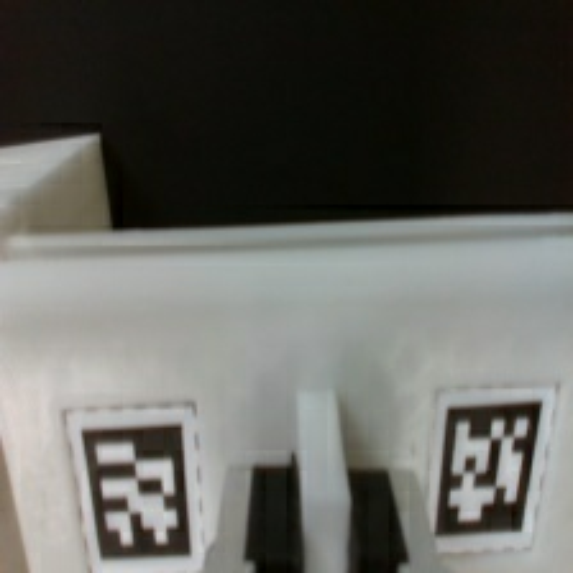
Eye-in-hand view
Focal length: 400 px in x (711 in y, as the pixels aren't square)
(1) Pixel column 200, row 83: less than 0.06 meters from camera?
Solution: No.
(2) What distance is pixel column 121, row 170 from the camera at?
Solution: 13.6 centimeters.
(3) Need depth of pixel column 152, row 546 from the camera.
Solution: 11.8 centimeters.
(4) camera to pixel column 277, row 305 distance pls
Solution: 10.2 centimeters.
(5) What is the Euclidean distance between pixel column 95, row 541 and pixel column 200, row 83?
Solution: 8.4 centimeters.
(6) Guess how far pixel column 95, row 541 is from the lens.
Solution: 11.7 centimeters.
